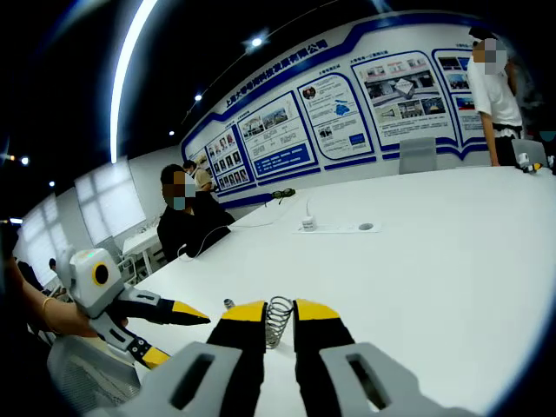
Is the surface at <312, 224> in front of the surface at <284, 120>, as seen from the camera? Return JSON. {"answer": true}
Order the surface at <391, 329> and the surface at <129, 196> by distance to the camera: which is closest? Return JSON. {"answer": "surface at <391, 329>"}
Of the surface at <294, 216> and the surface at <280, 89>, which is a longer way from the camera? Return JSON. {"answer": "surface at <280, 89>"}
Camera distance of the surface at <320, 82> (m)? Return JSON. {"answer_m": 1.75}
